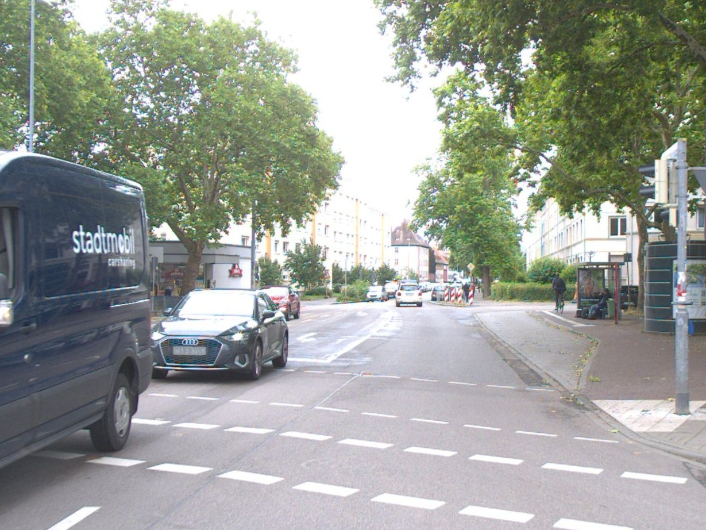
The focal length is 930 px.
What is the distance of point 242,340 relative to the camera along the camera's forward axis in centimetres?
1489

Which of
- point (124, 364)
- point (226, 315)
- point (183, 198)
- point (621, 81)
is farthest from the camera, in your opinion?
point (183, 198)

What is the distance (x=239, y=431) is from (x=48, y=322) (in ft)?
11.9

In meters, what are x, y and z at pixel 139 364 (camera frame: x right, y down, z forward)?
(-2.02, 0.90, 8.90)

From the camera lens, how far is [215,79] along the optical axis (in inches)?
2110

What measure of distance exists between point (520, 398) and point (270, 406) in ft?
13.3

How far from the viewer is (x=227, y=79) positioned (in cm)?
5121

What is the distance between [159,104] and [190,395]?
4172cm

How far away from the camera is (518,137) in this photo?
36.6 metres

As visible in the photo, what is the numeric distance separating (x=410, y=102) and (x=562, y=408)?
50.9 feet

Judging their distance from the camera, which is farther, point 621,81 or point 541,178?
point 541,178

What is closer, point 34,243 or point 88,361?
point 34,243

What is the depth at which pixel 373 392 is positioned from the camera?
555 inches

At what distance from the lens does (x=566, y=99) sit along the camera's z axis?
29080 mm

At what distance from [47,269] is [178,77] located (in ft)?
155

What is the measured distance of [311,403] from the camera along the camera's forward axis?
1258 cm

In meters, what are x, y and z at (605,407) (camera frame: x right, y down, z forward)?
(3.58, 1.93, 12.99)

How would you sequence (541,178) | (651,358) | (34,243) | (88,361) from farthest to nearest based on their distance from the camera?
(541,178) → (651,358) → (88,361) → (34,243)

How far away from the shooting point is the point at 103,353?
788cm

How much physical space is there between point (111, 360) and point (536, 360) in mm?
15100

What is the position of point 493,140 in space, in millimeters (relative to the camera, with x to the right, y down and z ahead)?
(5532, -4663, 36211)

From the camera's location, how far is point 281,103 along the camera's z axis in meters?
55.1

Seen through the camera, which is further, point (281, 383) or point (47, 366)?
point (281, 383)
